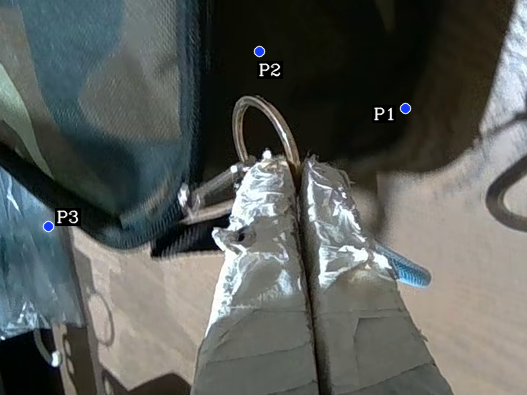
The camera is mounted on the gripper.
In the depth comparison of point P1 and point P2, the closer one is point P2.
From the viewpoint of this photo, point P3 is 69.0 centimetres away.
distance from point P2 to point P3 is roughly 60.7 centimetres
